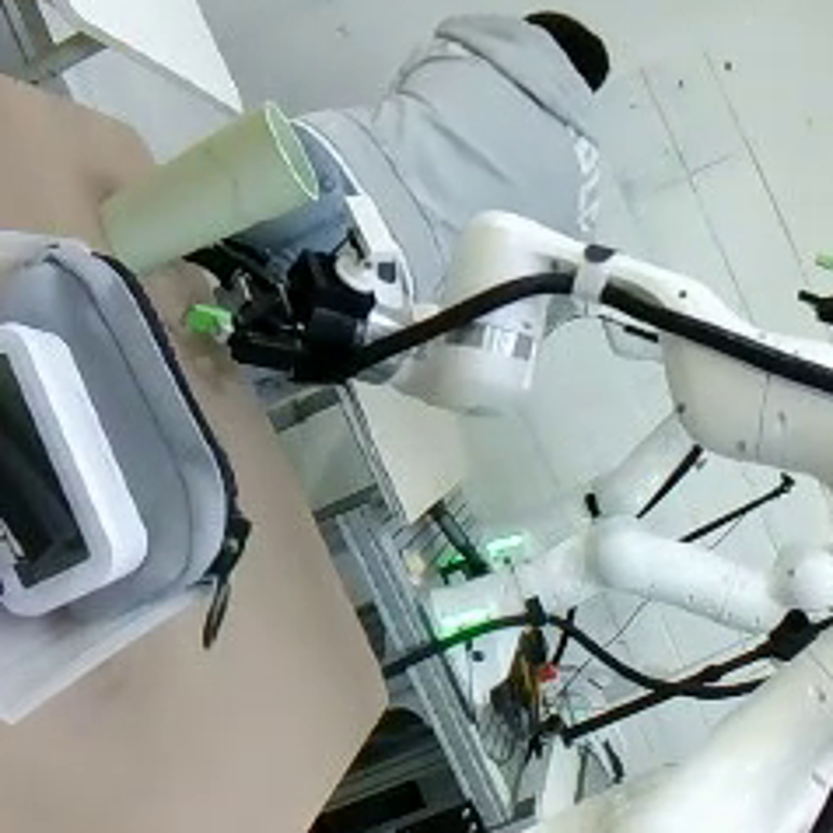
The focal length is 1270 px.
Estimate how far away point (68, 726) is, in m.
0.631
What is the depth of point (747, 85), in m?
3.208
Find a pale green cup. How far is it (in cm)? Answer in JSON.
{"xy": [246, 176], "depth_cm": 92.9}
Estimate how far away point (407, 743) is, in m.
2.335
